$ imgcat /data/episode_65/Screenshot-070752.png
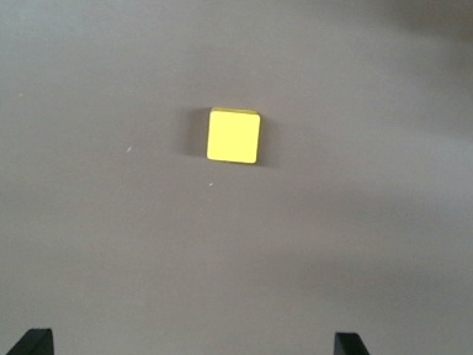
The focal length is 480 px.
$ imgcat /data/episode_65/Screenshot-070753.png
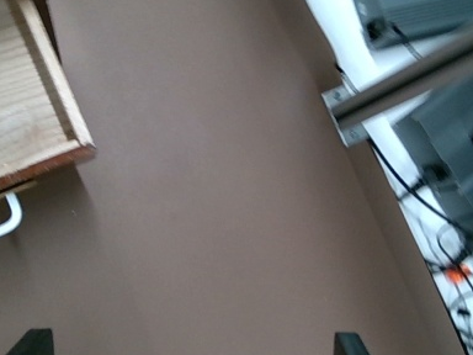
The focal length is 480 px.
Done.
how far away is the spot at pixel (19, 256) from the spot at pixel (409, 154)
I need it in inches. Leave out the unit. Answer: 21.3
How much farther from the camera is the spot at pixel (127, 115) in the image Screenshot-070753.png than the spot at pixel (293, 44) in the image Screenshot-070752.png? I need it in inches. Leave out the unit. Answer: 3.7
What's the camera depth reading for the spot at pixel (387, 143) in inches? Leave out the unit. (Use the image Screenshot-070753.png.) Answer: 27.3
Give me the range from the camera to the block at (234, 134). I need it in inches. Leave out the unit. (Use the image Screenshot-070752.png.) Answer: 18.9
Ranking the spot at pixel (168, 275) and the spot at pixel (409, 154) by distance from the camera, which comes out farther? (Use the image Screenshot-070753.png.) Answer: spot at pixel (409, 154)
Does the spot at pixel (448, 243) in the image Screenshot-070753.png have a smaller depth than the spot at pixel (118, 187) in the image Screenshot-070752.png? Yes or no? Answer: No
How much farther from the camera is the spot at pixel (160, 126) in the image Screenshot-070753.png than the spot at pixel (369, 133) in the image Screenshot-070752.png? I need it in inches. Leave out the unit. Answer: 3.2
